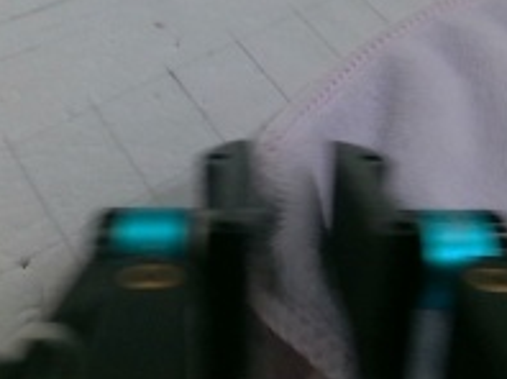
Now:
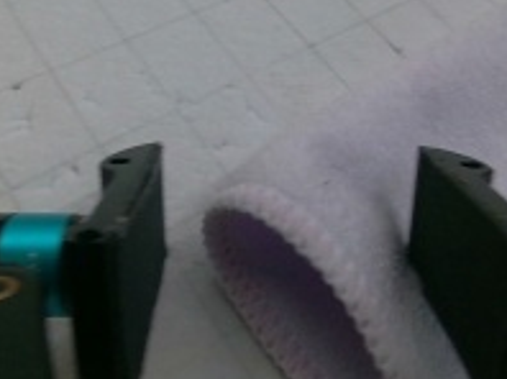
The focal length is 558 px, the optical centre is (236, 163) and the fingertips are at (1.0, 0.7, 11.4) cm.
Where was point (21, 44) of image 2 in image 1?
[28, 203]
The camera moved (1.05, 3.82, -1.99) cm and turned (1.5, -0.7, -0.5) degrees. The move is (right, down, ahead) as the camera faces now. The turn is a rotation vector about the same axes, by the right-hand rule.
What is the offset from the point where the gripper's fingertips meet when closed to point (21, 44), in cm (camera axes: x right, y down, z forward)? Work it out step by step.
Same point in image 1: (28, 203)
Lens distortion: small
Without the rotation = (28, 203) rotated by (-1.5, 0.7, 0.5) degrees = (35, 216)
Disparity in y = 216 - 44 = 172 px
Pixels from centre = 216 - 163 = 53 px
Depth = (focal length * move down - pixels from centre * move ahead) / disparity = (558 * 3.82 - 53 * (-1.99)) / 172 = (2131.56 - (-105.47)) / 172 = 2237.03 / 172 = 13.0 cm
Right of the camera = (x - centre x) * depth / focal length = (21 - 236) * 13.0 / 558 = -5.0 cm
Down from the camera = (y - centre y) * depth / focal length = (44 - 163) * 13.0 / 558 = -2.8 cm
From the fingertips = (right, down, depth) - fingertips = (-5.0, -2.8, 13.0) - (1.0, 0.7, 11.4) = (-6.0, -3.5, 1.6) cm
Between the fingers? no
